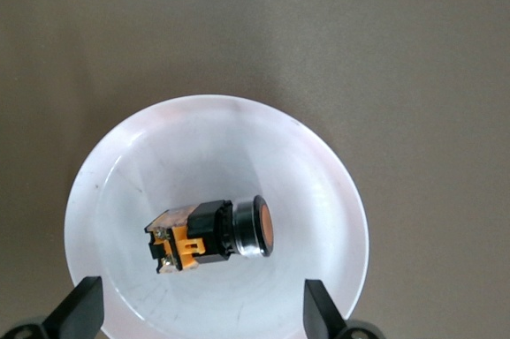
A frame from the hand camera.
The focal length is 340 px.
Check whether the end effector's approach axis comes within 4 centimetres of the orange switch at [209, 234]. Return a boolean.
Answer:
True
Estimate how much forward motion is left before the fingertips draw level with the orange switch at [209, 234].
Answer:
2 centimetres
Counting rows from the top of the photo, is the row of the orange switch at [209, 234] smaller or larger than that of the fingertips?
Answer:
Smaller
